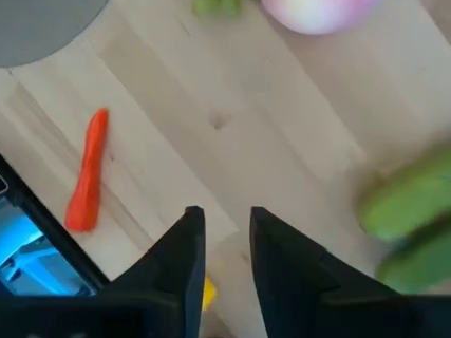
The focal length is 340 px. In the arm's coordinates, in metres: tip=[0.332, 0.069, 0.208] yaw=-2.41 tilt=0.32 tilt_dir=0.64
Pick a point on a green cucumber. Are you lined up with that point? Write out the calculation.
Green cucumber: at (435, 185)
Going straight down, the gripper lands at: (285, 108)
Gap right in the picture: about 0.118 m
Gap up in the picture: about -0.045 m
Picture right, in the arm's axes = (cos(yaw), sin(yaw)) = (cos(-2.41), sin(-2.41)) = (-0.744, -0.668)
Picture up, in the arm's axes = (-sin(yaw), cos(yaw)) = (0.668, -0.744)
Move = gap right * picture right + gap up * picture up = 0.118 * (-0.744, -0.668) + (-0.045) * (0.668, -0.744) = (-0.118, -0.045) m
Goal = tip + move = (0.332, 0.069) + (-0.118, -0.045) = (0.214, 0.024) m
Distance to move = sqrt((-0.118)^2 + (-0.045)^2) = 0.126 m
Lined up (within 0.02 m)? 0.126 >= 0.02, so no
